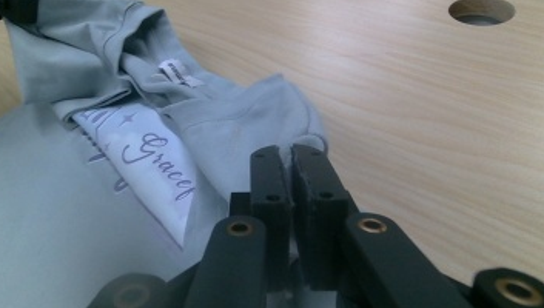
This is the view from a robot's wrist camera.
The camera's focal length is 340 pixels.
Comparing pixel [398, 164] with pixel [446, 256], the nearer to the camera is pixel [446, 256].
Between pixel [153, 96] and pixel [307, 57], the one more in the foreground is pixel [153, 96].
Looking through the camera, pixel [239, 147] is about 17 centimetres away.
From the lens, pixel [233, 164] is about 16 centimetres away.
